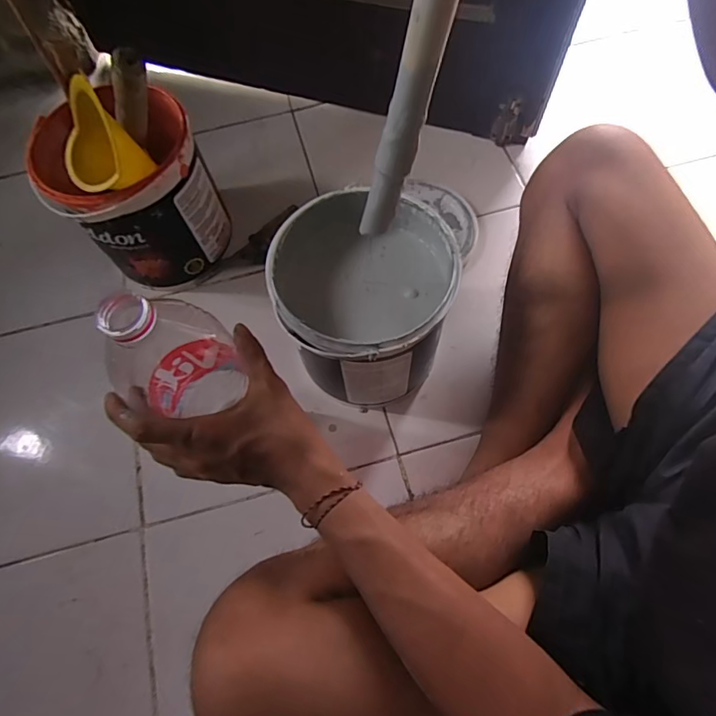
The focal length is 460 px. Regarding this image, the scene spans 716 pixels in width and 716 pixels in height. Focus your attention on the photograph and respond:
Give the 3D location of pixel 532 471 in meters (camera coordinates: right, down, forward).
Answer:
(0.166, 0.109, 0.440)

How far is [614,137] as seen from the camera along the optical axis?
45.3 cm

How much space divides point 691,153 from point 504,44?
324mm

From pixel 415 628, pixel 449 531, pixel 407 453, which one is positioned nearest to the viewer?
pixel 415 628

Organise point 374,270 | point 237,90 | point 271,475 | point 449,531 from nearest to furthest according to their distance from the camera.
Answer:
point 271,475, point 449,531, point 374,270, point 237,90

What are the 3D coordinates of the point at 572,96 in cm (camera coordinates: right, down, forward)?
(29.9, -36.4, 64.3)

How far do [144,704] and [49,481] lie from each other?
26.0 centimetres

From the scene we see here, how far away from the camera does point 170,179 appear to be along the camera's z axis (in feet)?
1.666

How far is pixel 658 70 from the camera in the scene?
0.602 meters

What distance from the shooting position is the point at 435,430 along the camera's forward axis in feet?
1.795

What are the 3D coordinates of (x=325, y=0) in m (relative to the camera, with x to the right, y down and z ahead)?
(-0.043, -0.478, 0.618)

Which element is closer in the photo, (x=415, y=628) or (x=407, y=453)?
(x=415, y=628)

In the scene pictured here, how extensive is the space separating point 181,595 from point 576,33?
2.611 ft

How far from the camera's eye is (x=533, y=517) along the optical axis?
408mm

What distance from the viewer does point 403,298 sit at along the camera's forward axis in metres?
0.471

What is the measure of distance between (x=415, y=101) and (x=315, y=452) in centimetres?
23.8

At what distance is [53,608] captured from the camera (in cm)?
49.1

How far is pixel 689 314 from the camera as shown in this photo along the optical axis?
1.374ft

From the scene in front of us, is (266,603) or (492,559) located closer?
(266,603)

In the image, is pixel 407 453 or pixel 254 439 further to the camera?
pixel 407 453

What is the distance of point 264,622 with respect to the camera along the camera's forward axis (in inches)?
12.03

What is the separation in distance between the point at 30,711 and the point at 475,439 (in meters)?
0.532

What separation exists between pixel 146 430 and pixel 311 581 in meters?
0.159
